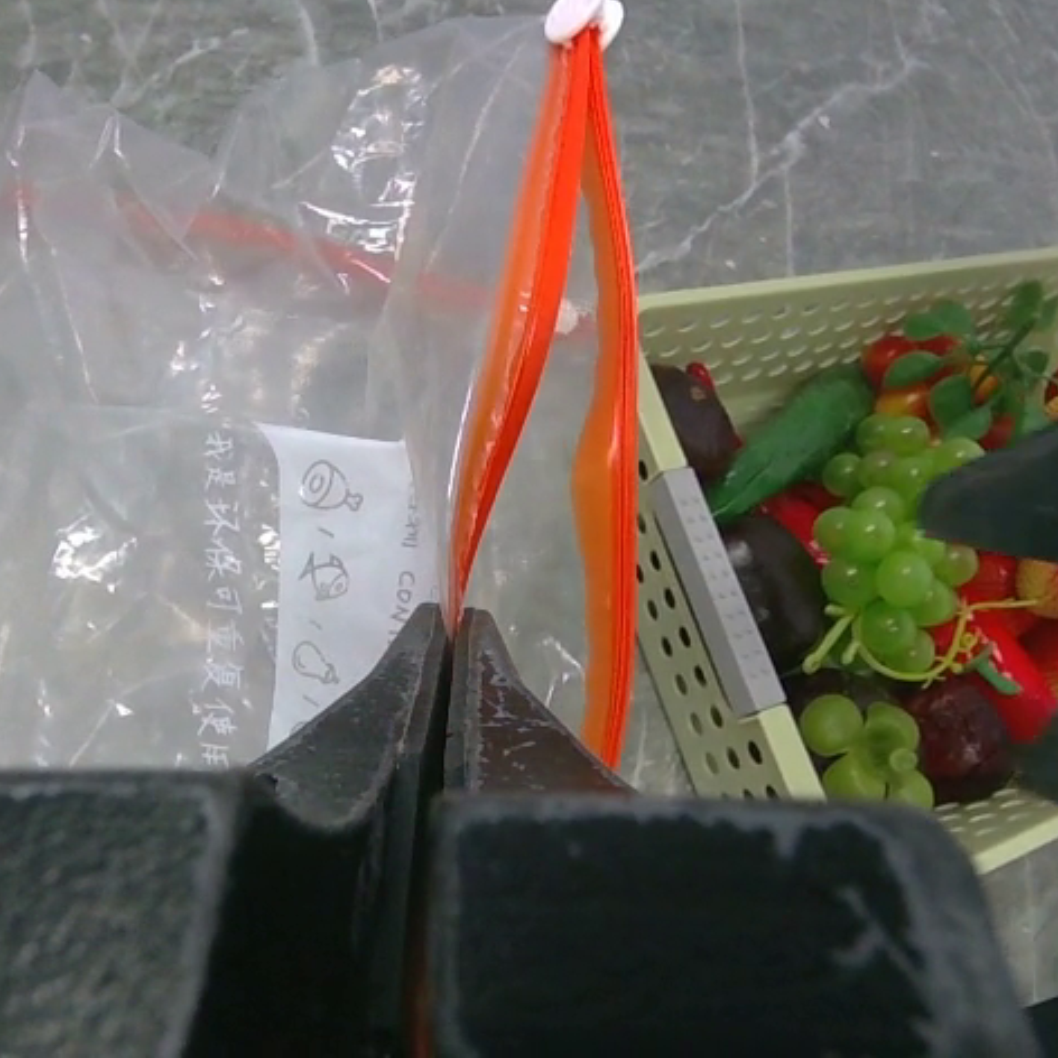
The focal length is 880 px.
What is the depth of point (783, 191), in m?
0.472
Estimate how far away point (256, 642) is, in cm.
30.3
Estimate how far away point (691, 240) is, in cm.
43.8
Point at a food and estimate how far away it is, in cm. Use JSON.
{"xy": [805, 431], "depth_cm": 35.9}
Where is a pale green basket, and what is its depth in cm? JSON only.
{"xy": [767, 335], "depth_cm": 35.5}
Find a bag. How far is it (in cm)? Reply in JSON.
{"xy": [173, 413], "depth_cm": 32.6}
